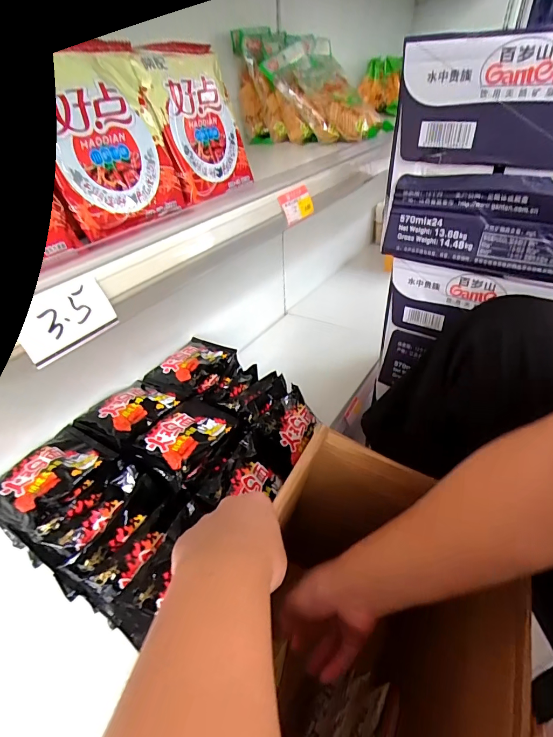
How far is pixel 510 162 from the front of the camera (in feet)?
1.37

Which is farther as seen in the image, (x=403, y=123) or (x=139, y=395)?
(x=139, y=395)

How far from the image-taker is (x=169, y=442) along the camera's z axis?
620 millimetres

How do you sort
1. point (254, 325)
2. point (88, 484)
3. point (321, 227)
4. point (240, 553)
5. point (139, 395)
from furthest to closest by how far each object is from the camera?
point (321, 227)
point (254, 325)
point (139, 395)
point (88, 484)
point (240, 553)

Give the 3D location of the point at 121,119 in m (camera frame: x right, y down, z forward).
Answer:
(-0.131, -0.210, 0.331)

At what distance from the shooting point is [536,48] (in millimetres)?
362

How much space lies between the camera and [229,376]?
82.2 cm

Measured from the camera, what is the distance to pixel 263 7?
804 millimetres

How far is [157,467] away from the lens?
60.1 centimetres

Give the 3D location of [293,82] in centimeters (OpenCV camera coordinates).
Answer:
(2.9, -49.4, 67.6)

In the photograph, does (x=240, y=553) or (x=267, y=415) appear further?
(x=267, y=415)

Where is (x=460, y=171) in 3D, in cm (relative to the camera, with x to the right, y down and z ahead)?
(21.1, -22.6, 45.0)

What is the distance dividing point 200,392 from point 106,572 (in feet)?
1.19

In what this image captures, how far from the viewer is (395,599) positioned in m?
0.35

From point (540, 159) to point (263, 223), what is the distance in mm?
293

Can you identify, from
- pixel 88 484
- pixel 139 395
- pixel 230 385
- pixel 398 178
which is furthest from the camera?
pixel 230 385

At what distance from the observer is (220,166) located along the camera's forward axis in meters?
0.42

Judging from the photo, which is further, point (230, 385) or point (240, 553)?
point (230, 385)

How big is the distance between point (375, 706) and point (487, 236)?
572mm

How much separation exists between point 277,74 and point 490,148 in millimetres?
442

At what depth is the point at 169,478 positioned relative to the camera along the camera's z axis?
591mm

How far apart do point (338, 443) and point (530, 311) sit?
264 mm

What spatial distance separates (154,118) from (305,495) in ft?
1.47
